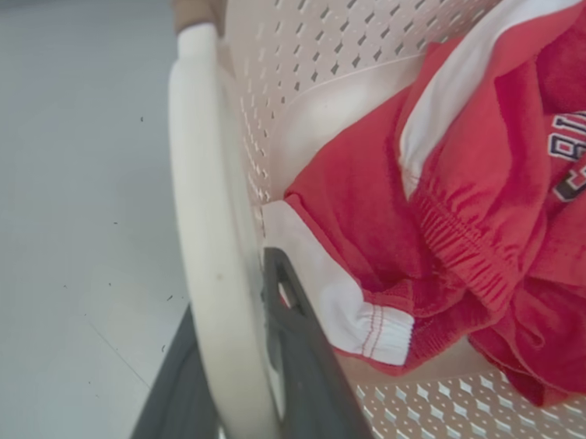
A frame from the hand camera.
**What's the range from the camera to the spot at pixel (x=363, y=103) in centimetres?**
20

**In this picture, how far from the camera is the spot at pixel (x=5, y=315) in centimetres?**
23

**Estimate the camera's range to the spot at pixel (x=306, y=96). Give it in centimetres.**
19

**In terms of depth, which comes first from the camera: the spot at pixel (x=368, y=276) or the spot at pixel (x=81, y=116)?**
spot at pixel (x=368, y=276)

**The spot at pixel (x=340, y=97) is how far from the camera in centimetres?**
20

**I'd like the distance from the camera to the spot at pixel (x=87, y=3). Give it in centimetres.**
23

